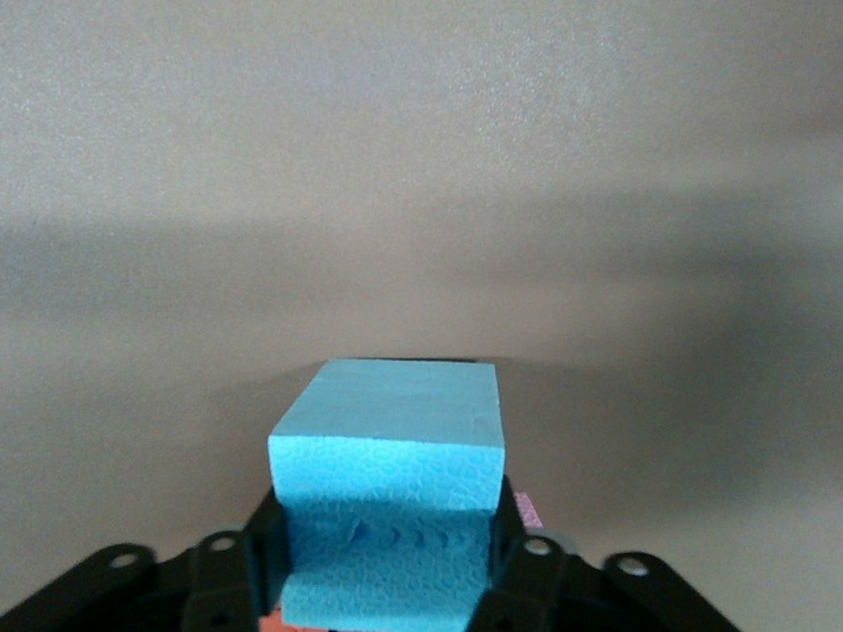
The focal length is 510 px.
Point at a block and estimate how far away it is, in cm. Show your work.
Location: (387, 448)
Edge pixels: (277, 495), (498, 495)
Span in pixels = 498 - 277 = 221 px
Actual span: about 5.8 cm
Distance from the camera = focal length * actual span / span in pixels = 510 * 5.8 / 221 = 13.4 cm
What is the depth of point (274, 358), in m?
0.180
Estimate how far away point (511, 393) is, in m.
0.196
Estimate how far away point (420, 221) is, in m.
0.174
